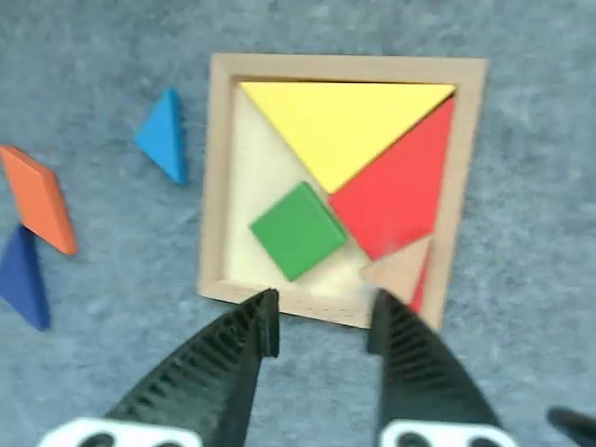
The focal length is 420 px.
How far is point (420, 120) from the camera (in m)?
0.177
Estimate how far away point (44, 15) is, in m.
0.230
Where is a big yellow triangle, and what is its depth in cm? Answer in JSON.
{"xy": [349, 122], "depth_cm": 18.4}
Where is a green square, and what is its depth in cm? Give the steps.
Position in the image: (298, 230)
Edge pixels: (269, 255), (328, 208)
Span in the image = sqrt((328 - 269)^2 + (255 - 208)^2) = 75 px
Physical span ≈ 3.7 cm
Distance = focal length * physical span / span in the image = 420 * 3.7 / 75 = 20.7 cm
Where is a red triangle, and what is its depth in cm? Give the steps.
Position in the image: (405, 191)
Edge pixels: (387, 149), (437, 209)
Span in the image = sqrt((437 - 387)^2 + (209 - 149)^2) = 78 px
Physical span ≈ 3.4 cm
Distance = focal length * physical span / span in the image = 420 * 3.4 / 78 = 18.3 cm
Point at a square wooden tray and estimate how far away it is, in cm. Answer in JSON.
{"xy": [217, 178], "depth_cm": 20.8}
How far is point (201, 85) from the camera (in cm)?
21.1
